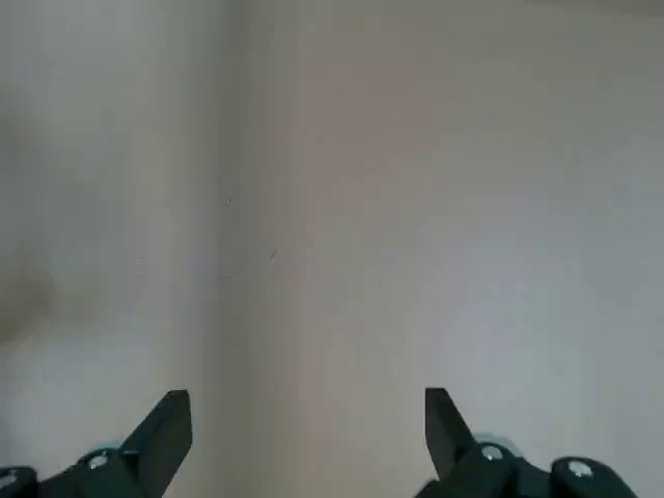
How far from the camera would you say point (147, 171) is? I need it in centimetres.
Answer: 57.8
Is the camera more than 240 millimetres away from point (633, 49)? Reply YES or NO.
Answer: YES.
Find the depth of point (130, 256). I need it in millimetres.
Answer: 586
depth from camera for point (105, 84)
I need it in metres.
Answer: 0.568
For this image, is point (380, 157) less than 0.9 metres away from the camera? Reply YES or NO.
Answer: YES.
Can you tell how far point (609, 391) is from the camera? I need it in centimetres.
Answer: 61.2
